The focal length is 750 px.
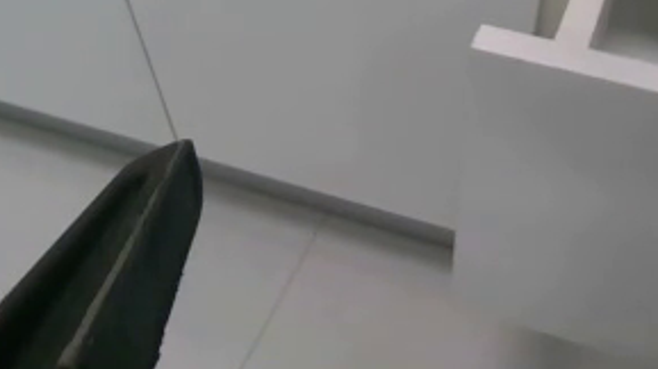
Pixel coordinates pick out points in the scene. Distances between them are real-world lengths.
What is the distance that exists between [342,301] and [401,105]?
28.0 cm

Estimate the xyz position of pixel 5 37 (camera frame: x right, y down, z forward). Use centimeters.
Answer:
(-35.9, -16.4, 88.1)

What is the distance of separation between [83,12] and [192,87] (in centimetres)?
12.9

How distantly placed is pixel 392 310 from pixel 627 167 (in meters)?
0.548

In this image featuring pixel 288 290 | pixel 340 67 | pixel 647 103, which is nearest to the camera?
pixel 647 103

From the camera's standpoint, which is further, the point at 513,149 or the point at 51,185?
the point at 51,185

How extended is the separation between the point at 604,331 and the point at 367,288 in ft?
1.490

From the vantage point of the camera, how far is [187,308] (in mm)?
893

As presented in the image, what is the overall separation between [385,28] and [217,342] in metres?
0.420

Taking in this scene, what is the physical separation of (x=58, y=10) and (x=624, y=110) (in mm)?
656

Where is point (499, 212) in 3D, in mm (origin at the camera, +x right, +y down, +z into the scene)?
(94, 16, 397)

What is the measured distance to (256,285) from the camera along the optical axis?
897 mm

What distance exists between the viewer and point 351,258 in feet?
2.968

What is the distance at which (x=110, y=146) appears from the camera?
1047 millimetres

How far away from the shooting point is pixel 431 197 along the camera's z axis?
0.777 meters

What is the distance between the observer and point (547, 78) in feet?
1.036

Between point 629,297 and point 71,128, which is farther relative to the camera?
point 71,128

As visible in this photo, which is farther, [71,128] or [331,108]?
[71,128]

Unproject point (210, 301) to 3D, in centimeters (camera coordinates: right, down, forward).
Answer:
(-13.6, 13.9, 89.1)

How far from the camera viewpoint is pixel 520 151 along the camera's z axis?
35.5 cm

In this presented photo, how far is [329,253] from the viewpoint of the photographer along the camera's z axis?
0.912 meters

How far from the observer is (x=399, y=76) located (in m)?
0.672

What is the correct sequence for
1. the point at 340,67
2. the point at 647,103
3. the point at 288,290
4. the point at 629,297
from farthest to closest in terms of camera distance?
the point at 288,290
the point at 340,67
the point at 629,297
the point at 647,103
